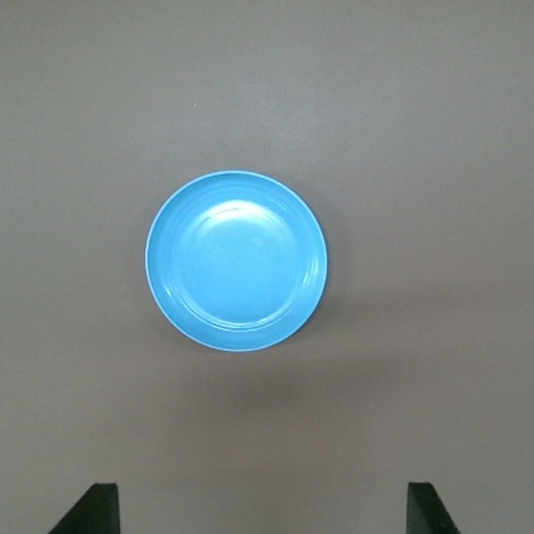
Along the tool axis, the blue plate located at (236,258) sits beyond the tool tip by 39.0 centimetres.
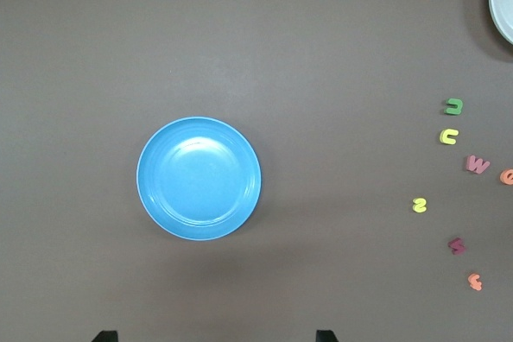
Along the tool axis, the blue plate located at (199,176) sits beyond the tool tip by 39.0 centimetres.
